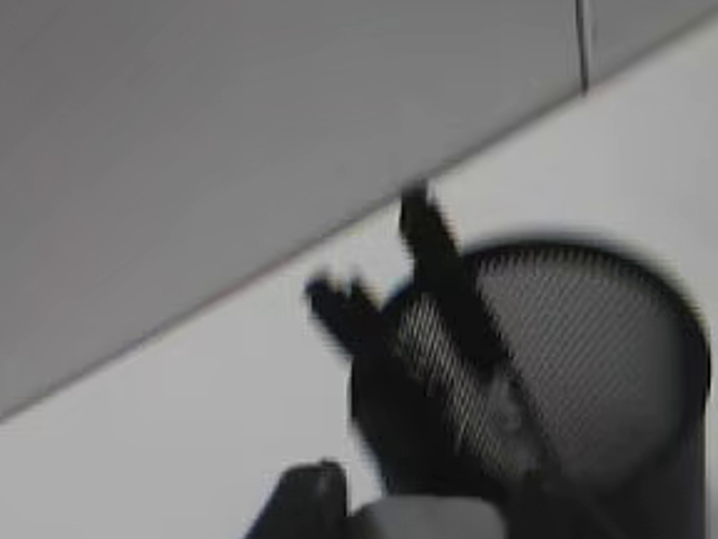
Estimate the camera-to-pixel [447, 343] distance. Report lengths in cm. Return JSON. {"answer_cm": 30.7}
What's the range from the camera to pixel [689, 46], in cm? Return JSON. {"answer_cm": 53.3}
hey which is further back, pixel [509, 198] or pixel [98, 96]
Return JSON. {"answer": "pixel [509, 198]"}
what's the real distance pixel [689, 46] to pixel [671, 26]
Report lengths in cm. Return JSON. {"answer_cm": 1.2}
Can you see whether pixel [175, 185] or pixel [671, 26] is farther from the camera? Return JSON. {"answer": "pixel [671, 26]"}
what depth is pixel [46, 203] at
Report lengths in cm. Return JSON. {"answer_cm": 42.0}
